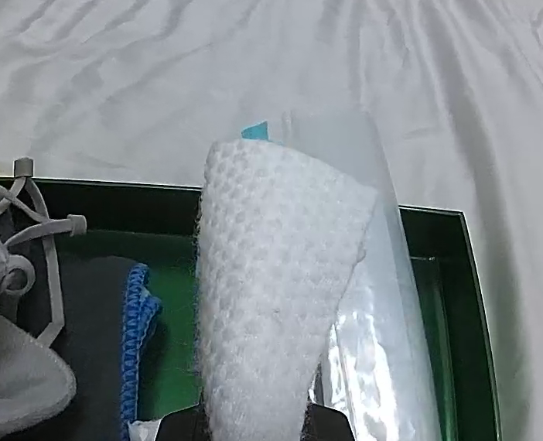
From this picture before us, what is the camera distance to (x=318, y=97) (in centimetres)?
30.0

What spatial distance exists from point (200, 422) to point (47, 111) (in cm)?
24.1

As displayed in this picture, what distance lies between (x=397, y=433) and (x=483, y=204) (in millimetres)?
155

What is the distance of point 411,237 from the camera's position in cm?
22.8

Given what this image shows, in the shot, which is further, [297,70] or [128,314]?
[297,70]

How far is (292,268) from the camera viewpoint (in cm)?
9.4

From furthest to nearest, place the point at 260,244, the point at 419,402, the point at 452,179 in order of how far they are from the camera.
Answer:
the point at 452,179
the point at 419,402
the point at 260,244

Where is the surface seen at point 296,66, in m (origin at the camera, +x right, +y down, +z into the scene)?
(0.018, -0.105, 0.318)

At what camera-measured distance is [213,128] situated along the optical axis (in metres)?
0.270

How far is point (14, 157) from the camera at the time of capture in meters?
0.245

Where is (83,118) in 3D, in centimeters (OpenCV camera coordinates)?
(-11.0, -6.1, 26.8)

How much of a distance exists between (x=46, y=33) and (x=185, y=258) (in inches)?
9.12

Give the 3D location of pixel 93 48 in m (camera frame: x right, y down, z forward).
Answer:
(-0.125, -0.124, 0.314)

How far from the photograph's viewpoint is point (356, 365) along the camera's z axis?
0.161 meters

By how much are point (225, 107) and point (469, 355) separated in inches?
7.52

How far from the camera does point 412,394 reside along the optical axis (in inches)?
6.33

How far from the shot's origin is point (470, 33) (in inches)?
15.03

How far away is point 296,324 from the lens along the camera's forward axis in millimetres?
91

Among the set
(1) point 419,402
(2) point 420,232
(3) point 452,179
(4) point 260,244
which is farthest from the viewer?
(3) point 452,179

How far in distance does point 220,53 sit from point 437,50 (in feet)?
0.565

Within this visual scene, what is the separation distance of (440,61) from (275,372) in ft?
1.069

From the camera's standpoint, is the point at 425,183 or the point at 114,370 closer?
the point at 114,370

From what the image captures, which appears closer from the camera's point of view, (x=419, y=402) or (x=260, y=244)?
(x=260, y=244)
